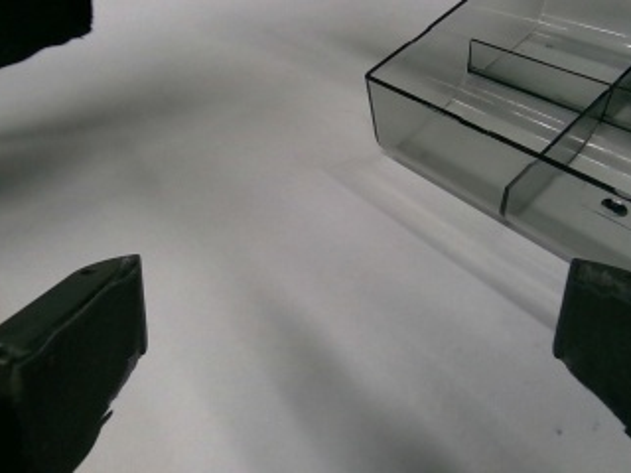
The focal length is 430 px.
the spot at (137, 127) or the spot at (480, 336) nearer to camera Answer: the spot at (480, 336)
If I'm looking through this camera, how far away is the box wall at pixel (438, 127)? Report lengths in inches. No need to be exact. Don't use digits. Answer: six inches
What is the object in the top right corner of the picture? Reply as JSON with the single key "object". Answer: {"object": "clear plastic tray with dividers"}
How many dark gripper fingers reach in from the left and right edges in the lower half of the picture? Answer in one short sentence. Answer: There are two gripper fingers.
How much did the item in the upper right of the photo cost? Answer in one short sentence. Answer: I can't tell its price from the photo.
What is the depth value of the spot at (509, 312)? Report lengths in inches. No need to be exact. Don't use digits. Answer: six inches
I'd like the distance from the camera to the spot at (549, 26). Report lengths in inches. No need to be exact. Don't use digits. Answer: eight inches
